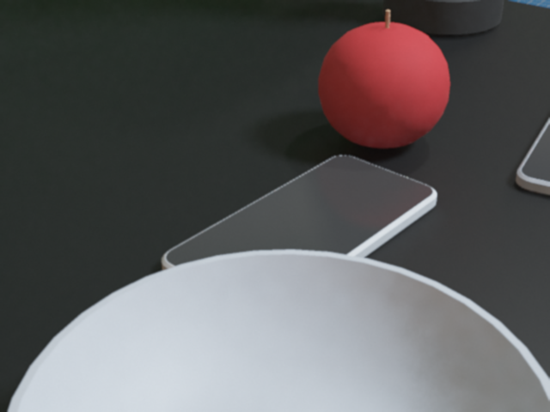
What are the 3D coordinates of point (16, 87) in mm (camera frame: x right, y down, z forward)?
(-187, -86, 589)

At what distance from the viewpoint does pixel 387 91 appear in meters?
0.455

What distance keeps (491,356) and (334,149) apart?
23.4 cm

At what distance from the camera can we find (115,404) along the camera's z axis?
0.961 ft

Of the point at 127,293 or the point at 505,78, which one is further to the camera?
the point at 505,78

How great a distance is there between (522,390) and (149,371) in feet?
0.442

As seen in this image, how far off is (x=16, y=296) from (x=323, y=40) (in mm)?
377

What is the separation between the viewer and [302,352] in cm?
32.3

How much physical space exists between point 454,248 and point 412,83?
0.103 m

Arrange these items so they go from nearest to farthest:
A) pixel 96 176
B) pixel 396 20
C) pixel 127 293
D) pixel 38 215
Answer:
pixel 127 293, pixel 38 215, pixel 96 176, pixel 396 20

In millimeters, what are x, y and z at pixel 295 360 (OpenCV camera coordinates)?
(8, 61, 322)

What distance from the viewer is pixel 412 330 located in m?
0.313

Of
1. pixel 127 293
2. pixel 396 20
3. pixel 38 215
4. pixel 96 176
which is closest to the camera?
pixel 127 293

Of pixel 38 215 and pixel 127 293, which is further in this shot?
pixel 38 215

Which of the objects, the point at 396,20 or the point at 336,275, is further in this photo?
the point at 396,20

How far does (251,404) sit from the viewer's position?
0.310m

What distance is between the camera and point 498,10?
0.676 meters

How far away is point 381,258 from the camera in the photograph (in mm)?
400

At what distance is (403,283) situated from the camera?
317 millimetres

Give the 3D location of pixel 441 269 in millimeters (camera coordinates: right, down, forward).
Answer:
(80, 31, 392)

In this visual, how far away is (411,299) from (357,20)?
445 mm

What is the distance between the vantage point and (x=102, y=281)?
1.267ft

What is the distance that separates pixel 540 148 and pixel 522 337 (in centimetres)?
17.0
